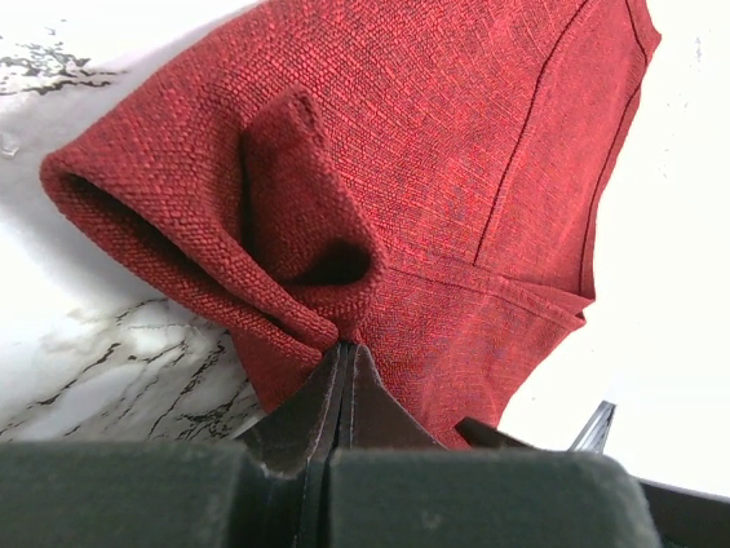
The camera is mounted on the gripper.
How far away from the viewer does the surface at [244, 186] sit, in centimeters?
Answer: 11.1 cm
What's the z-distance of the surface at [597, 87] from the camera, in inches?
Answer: 10.1 in
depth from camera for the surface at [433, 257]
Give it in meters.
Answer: 0.177 m
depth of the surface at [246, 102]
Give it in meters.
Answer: 0.100 m
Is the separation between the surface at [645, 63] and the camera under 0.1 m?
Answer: no
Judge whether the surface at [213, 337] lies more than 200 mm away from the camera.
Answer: no
